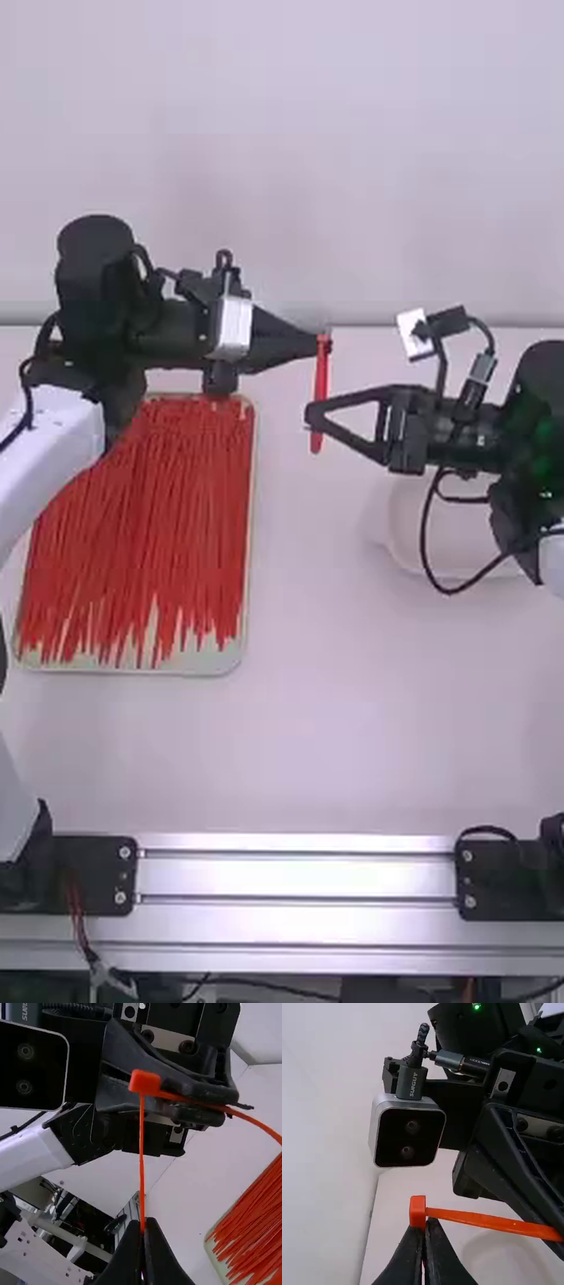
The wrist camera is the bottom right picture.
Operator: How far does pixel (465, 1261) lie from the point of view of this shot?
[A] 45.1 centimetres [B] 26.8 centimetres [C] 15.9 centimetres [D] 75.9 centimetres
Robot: A
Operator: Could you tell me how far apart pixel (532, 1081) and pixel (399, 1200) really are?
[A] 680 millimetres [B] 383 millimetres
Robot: A
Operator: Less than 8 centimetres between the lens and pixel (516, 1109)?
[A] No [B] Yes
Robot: A
